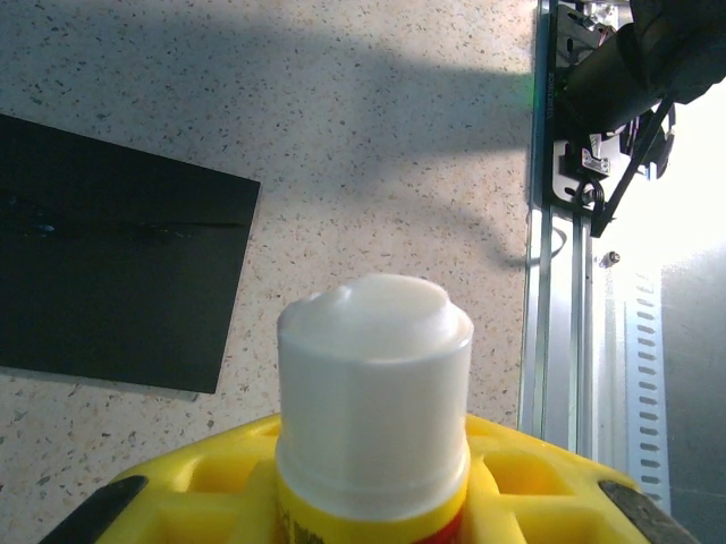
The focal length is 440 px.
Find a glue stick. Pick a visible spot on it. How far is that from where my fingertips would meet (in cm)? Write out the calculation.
Where the fingertips would meet: pixel (368, 433), depth ≈ 9.3 cm
Glue stick: pixel (371, 456), depth ≈ 5.0 cm
Forward = object depth − fingertip depth = 5.0 − 9.3 = -4.3 cm
Right of the fingertips ≈ 0.0 cm
Down from the fingertips ≈ -1.3 cm
Total distance = √(forward² + right² + down²) = √((-4.3)² + 0.0² + (-1.3)²) = 4.5 cm
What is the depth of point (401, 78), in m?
0.325
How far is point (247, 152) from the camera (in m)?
0.271
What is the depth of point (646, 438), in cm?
31.8
